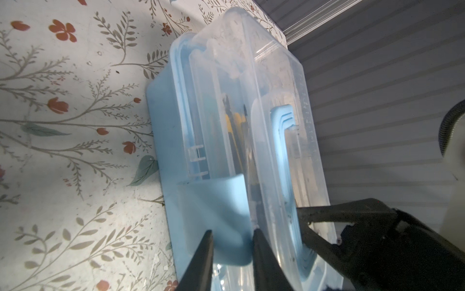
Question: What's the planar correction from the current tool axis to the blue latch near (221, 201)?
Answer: 0.6 cm to the left, 1.9 cm up

